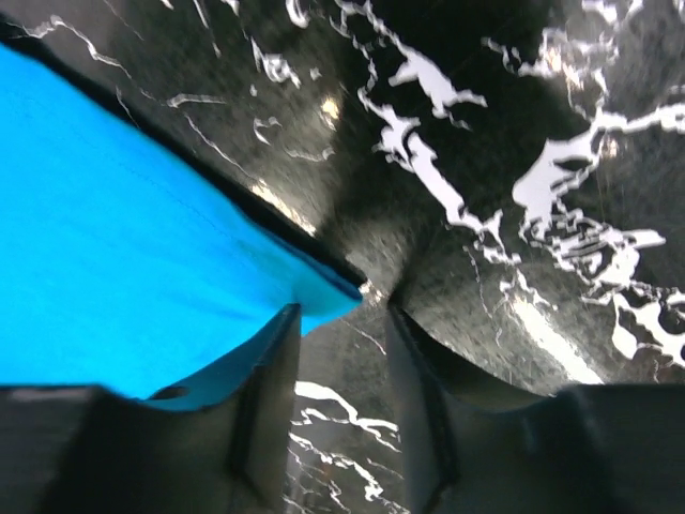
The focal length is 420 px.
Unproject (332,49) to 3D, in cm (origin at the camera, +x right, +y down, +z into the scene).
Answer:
(-0.3, -5.0, 9.9)

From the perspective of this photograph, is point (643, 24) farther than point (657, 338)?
No

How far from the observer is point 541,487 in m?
0.040

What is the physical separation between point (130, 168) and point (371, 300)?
0.091 m

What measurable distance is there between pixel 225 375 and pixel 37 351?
21.0cm

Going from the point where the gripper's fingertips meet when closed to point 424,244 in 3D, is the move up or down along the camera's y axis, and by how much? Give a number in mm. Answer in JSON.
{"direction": "up", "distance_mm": 25}

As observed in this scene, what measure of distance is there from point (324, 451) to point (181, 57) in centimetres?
20.6

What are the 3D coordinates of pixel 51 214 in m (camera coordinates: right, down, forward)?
(-0.111, -0.018, 0.156)

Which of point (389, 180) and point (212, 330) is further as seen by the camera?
point (212, 330)

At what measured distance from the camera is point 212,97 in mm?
113

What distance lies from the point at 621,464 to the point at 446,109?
88 millimetres

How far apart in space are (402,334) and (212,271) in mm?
79

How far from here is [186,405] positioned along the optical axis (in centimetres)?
6.5

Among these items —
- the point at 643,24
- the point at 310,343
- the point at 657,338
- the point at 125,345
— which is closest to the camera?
the point at 643,24

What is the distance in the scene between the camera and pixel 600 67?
0.089 meters

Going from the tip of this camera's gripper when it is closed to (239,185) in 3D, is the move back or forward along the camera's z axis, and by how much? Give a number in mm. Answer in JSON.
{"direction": "back", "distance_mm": 19}

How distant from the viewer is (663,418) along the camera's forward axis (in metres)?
0.032

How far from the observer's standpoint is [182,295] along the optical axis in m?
0.169

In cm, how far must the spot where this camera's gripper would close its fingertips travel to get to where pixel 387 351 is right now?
2.2

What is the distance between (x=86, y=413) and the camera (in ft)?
0.111

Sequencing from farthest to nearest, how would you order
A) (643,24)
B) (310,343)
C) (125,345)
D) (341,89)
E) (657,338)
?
(125,345)
(310,343)
(657,338)
(341,89)
(643,24)

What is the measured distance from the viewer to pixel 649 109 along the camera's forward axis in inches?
3.60

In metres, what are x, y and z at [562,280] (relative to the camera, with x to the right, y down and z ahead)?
(0.065, 0.006, 0.126)

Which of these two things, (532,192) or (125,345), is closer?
(532,192)

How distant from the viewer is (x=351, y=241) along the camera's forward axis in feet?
0.440

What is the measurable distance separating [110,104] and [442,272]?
11.2cm

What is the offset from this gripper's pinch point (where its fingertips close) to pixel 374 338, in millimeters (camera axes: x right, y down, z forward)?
(12, 11, 13)
